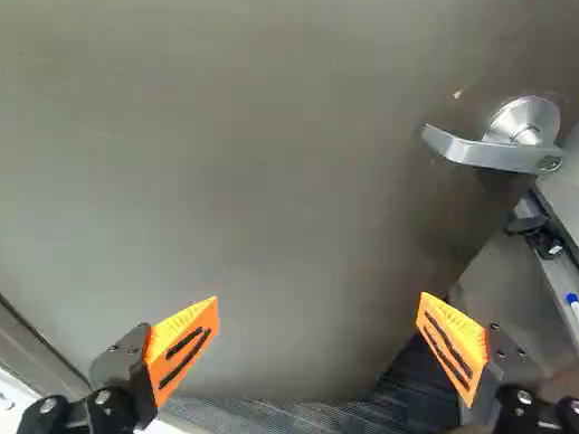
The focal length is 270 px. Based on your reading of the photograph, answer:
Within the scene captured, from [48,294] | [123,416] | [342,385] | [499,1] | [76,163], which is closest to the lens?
[123,416]

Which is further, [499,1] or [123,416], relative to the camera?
[499,1]

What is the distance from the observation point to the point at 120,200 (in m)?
0.38

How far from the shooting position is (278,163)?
327 millimetres

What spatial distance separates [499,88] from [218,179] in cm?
32.2

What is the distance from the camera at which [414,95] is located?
0.27m

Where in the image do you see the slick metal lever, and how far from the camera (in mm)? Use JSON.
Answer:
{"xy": [494, 156], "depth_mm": 246}

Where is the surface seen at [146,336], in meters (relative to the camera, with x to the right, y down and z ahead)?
(-0.065, 0.055, 0.124)

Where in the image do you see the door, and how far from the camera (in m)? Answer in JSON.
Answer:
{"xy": [225, 162], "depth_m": 0.333}

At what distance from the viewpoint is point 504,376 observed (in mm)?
96

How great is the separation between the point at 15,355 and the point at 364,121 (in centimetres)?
91.7

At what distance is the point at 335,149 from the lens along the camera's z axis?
0.31 meters

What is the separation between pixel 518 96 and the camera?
26.0 centimetres

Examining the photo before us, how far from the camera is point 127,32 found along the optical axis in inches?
10.23

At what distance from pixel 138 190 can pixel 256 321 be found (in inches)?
13.47

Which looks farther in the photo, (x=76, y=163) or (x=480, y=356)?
(x=76, y=163)

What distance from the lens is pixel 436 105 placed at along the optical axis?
0.894 ft

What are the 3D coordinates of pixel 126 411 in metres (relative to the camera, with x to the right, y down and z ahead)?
(-0.062, 0.074, 0.099)

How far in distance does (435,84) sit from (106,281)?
58.4cm
